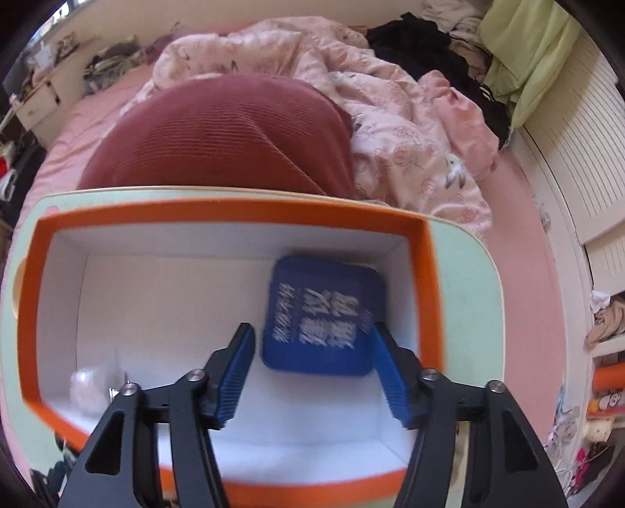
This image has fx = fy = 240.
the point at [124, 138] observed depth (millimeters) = 164
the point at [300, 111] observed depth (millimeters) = 177
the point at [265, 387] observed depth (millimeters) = 134
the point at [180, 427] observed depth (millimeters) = 51
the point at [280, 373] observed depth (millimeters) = 137
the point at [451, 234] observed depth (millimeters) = 187
